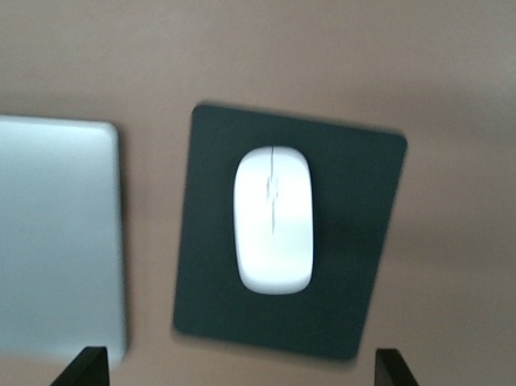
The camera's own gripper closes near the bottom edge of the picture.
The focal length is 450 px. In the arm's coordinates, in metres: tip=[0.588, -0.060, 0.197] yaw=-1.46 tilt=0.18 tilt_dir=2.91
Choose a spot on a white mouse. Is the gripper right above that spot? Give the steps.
White mouse: pixel (272, 198)
Where the gripper would land: (269, 227)
Gap right in the image ≈ 0.002 m
Gap up in the image ≈ 0.021 m
Image right, in the arm's axes = (cos(yaw), sin(yaw)) = (cos(-1.46), sin(-1.46)) = (0.111, -0.994)
Image up, in the arm's axes = (-sin(yaw), cos(yaw)) = (0.994, 0.111)
Move = gap right · image right + gap up · image up = 0.002 · (0.111, -0.994) + 0.021 · (0.994, 0.111) = (0.021, 0.000) m
New position = tip + move = (0.588, -0.060) + (0.021, 0.000) = (0.609, -0.060) m
Distance to move = √(0.021² + 0.000²) = 0.021 m
Lined up (within 0.02 m)? 0.021 ≥ 0.02, so no
